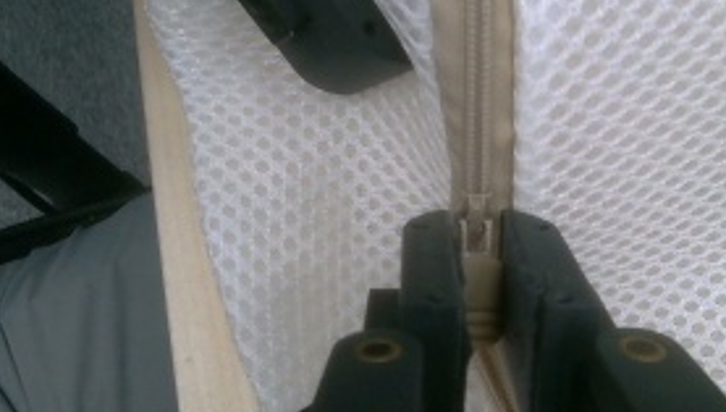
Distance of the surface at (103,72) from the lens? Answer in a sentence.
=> The picture puts the surface at (103,72) at a depth of 0.856 m.
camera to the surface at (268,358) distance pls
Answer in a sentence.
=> In camera coordinates, the surface at (268,358) has a depth of 0.137 m.
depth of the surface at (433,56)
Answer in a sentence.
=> The depth of the surface at (433,56) is 0.099 m.
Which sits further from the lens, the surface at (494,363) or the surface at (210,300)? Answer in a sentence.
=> Of the surface at (210,300) and the surface at (494,363), the one farther from the camera is the surface at (210,300).
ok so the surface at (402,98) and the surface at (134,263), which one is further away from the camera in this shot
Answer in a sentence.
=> Out of the surface at (402,98) and the surface at (134,263), the one further from the camera is the surface at (134,263).
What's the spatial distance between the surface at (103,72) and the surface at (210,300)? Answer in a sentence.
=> The surface at (103,72) and the surface at (210,300) sit about 0.805 m from each other.
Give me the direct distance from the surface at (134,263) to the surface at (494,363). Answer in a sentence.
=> The segment joining the surface at (134,263) and the surface at (494,363) has a length of 0.179 m.
